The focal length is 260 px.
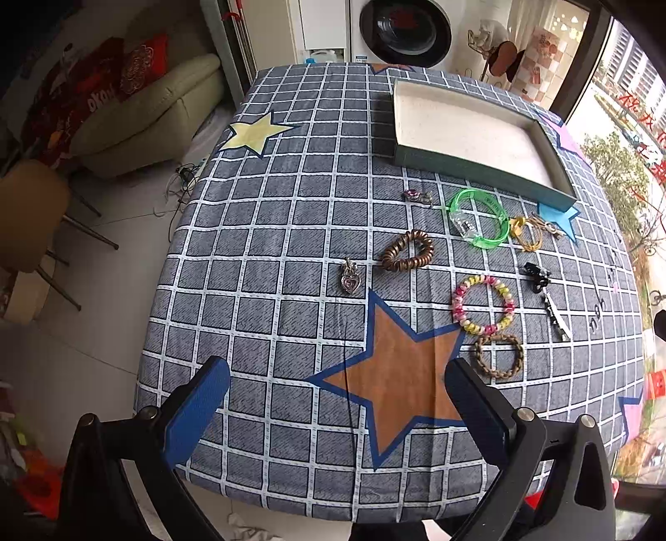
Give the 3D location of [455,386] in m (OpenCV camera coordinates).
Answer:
(0.052, 0.044, 0.097)

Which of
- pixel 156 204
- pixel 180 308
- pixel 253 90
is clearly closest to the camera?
pixel 180 308

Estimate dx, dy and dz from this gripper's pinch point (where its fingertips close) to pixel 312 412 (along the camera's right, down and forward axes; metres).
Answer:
(-0.020, 0.078, 0.076)

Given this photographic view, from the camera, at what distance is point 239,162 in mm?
315

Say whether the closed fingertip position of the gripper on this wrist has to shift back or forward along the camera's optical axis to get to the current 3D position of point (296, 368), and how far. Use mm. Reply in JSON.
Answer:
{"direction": "forward", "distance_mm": 90}

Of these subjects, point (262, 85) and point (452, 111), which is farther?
point (262, 85)

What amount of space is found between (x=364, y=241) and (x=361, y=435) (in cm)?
18.5

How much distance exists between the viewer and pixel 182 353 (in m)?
0.23

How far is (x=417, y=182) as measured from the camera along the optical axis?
0.28m

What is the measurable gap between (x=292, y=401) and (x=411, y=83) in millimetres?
500

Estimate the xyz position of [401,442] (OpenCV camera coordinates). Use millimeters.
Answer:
(59, 141, 194)

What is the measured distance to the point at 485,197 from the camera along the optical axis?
0.27m

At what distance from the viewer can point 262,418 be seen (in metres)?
0.21

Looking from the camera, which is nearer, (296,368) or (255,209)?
(296,368)

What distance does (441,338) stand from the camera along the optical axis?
0.22 meters

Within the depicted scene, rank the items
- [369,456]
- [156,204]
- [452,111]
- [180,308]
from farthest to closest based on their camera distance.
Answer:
[156,204], [452,111], [180,308], [369,456]

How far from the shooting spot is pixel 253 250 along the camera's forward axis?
262 millimetres

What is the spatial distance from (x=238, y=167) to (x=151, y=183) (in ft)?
4.03

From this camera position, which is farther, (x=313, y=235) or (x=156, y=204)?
(x=156, y=204)

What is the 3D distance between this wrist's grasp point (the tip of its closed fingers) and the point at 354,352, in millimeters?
97

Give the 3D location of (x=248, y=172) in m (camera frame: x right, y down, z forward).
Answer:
(-0.116, -0.149, 0.304)

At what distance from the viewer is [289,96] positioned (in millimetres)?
372

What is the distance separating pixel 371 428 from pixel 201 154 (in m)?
1.44

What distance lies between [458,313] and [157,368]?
31.8 cm

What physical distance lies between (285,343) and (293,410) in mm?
63

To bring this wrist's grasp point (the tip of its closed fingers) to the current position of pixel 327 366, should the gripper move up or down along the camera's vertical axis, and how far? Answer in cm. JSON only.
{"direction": "down", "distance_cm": 3.7}

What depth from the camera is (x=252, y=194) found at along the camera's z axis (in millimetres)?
290
